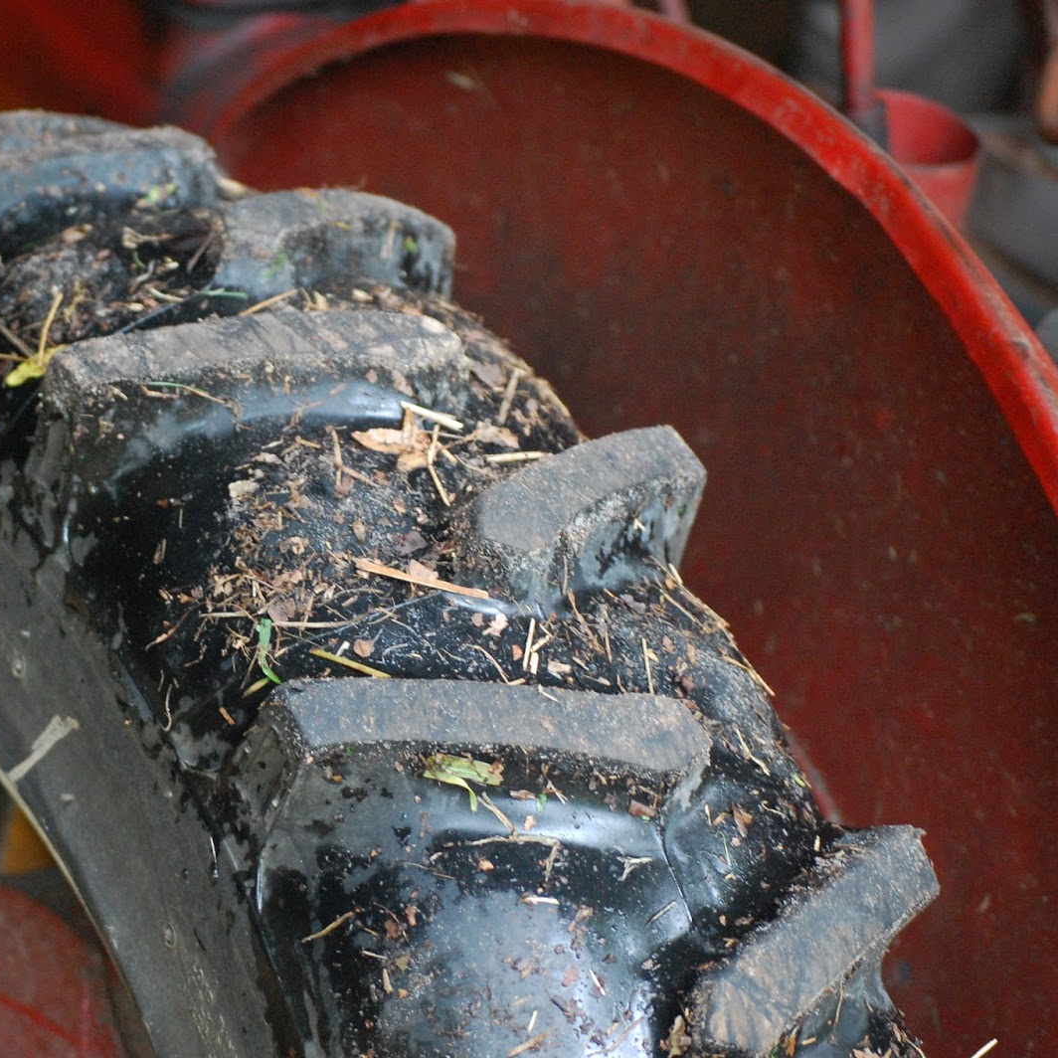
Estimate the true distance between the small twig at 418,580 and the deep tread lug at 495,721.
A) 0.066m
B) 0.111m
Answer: A
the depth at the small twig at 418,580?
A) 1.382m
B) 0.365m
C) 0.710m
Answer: C
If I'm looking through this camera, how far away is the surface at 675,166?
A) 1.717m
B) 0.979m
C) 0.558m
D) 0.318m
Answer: B
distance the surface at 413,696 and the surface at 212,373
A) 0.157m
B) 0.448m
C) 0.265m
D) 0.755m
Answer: A
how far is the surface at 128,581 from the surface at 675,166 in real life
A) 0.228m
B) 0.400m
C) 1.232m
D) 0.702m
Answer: B
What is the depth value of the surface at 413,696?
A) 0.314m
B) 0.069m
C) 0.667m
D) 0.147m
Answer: C
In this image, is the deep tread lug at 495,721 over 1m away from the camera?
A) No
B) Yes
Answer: A
